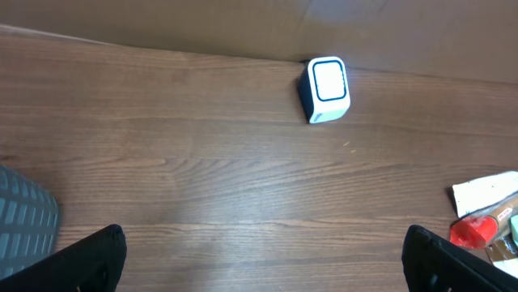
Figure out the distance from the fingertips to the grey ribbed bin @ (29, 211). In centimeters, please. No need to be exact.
39
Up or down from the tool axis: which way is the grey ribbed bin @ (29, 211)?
down
